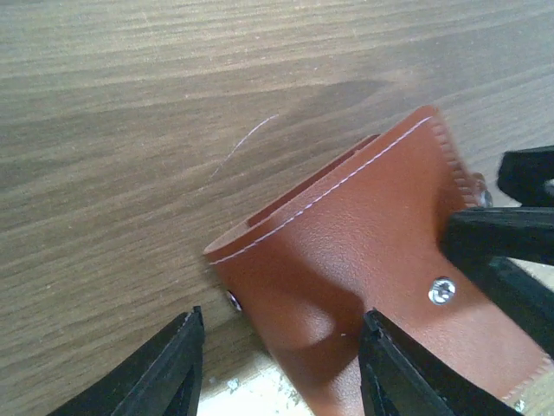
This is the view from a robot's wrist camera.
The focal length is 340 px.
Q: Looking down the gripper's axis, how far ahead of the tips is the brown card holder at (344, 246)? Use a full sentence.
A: Along where the gripper points, the separation between its tips and the brown card holder is 0.8 cm.
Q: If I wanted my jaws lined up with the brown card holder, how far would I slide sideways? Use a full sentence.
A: Compared with the fingertips, the brown card holder sits off to the side by 1.8 cm right.
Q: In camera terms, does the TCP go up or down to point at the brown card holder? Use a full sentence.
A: In image space, the end effector points at the brown card holder after moving up.
